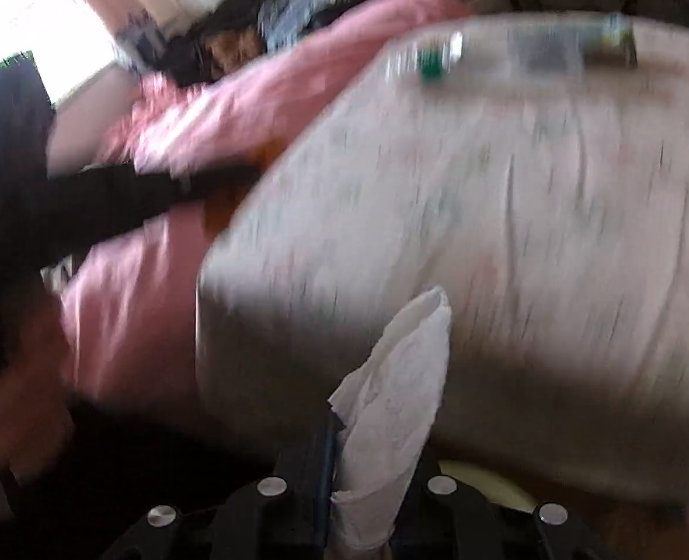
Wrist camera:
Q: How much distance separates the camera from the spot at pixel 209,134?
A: Approx. 16in.
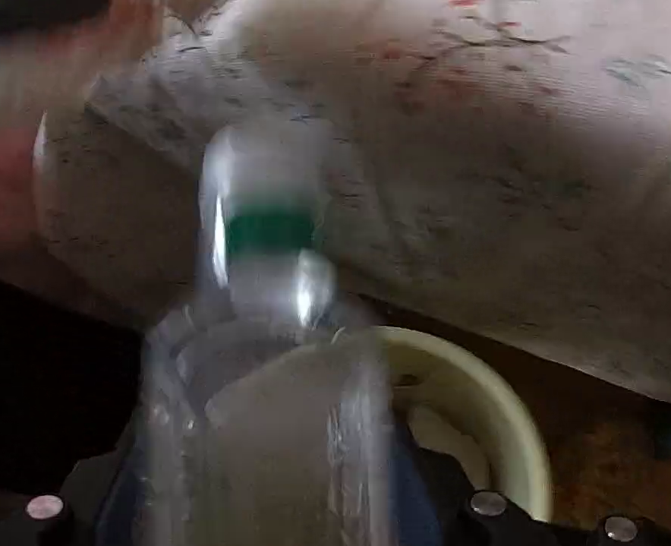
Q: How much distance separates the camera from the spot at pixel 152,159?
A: Approx. 12in.
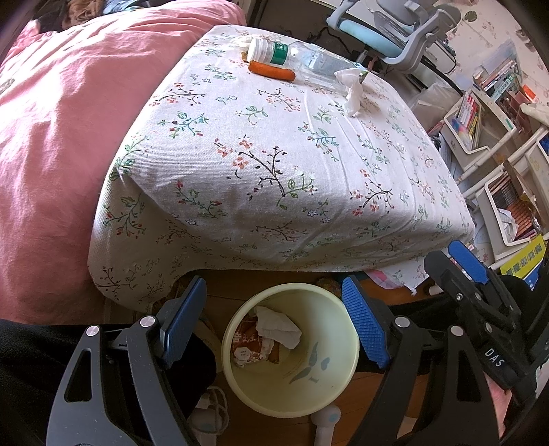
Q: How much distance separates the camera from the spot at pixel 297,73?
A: Approx. 10in.
